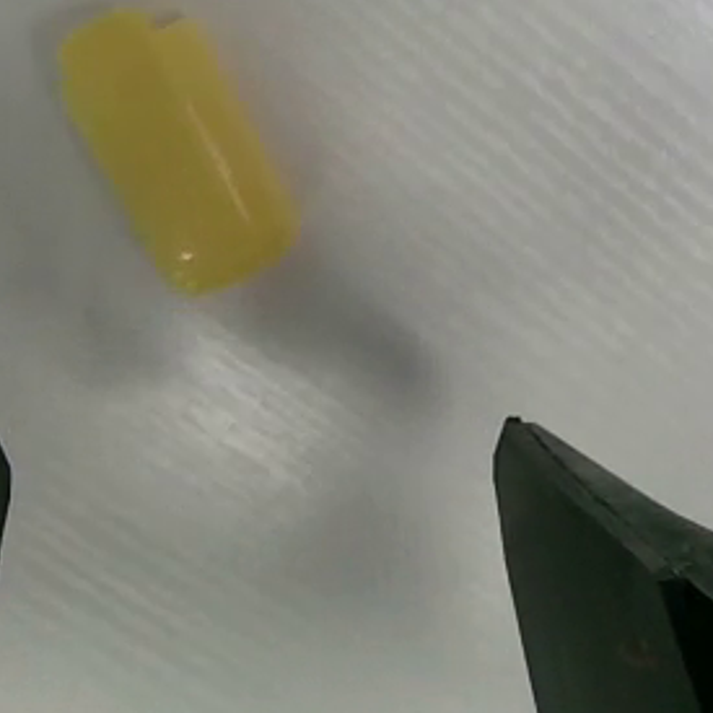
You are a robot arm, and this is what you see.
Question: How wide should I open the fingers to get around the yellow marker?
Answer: 0.023m

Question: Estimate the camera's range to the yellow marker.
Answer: 0.153m

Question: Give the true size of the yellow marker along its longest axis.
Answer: 0.045m

